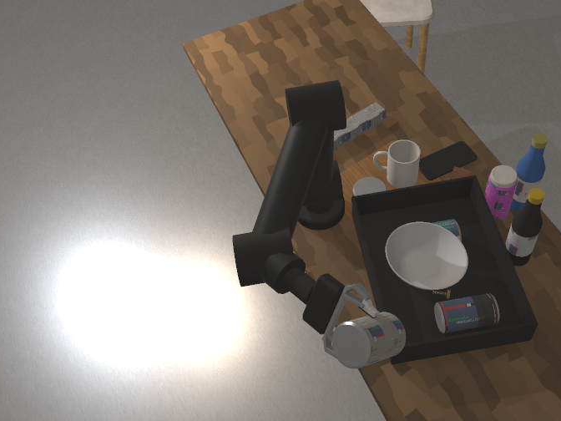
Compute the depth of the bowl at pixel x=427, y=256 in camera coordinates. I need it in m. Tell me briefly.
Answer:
Close to 1.54 m.
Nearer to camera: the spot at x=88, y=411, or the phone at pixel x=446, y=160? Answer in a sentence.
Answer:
The nearer one is the phone at pixel x=446, y=160.
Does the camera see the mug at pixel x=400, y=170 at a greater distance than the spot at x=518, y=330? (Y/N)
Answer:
Y
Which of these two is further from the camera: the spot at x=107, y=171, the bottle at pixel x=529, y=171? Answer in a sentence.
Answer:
The spot at x=107, y=171 is further away.
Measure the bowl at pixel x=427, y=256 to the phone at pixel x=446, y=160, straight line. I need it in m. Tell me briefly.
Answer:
Around 0.33 m.
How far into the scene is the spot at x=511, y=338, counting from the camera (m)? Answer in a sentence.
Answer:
It's roughly 1.43 m from the lens.
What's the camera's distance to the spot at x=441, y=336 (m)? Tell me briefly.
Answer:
1.48 m or so.
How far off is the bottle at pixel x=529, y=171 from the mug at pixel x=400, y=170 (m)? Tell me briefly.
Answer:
Around 0.30 m, point to point.
